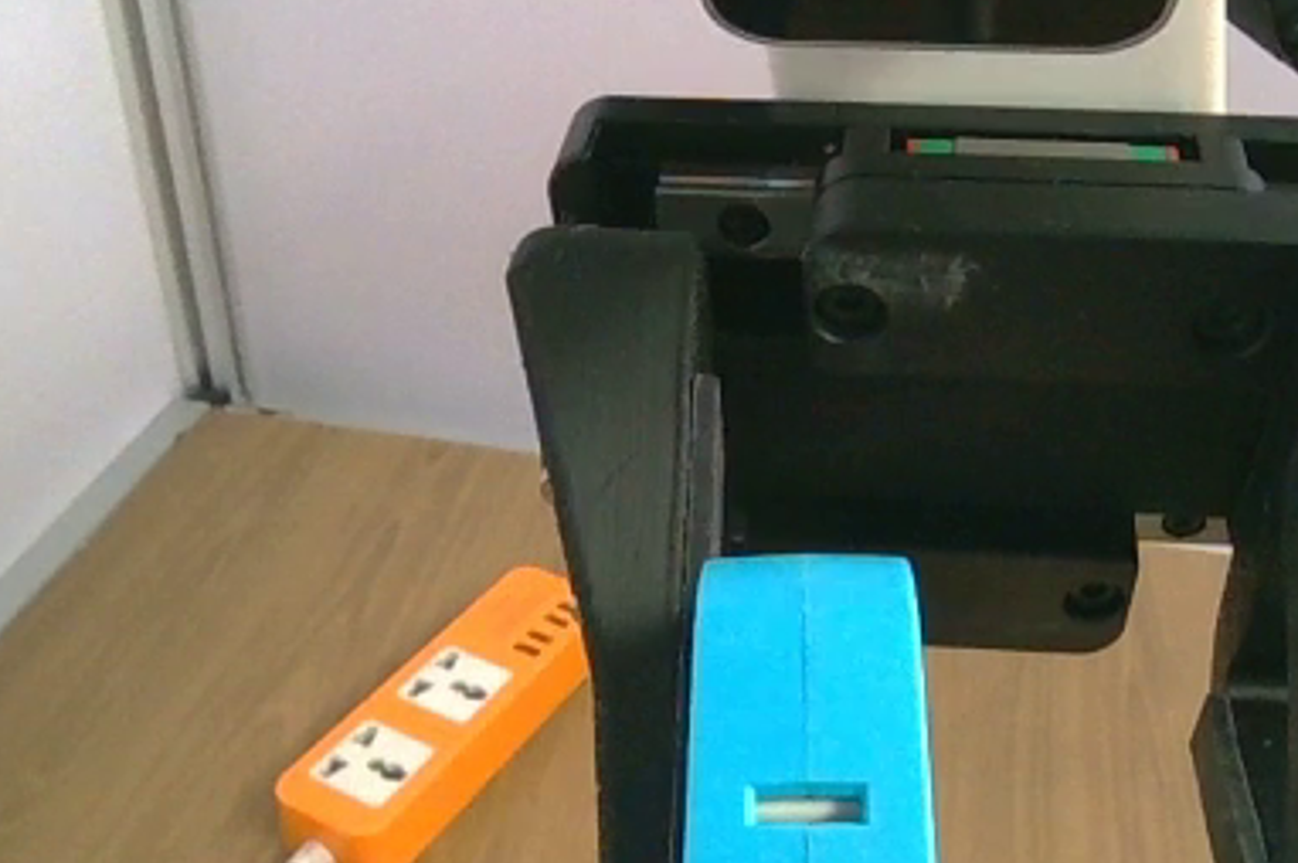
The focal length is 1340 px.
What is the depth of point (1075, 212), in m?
0.135
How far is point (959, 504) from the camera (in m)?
0.169
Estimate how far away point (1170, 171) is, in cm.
14.0
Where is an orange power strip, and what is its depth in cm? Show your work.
Position in the image: (378, 786)
Edge pixels: (392, 677), (490, 776)
Apparent span = √((490 − 392)² + (776 − 677)²) = 139 px
Actual span ≈ 5.6 cm
Depth = focal length × actual span ÷ apparent span = 1340 × 5.6 ÷ 139 = 54.0 cm
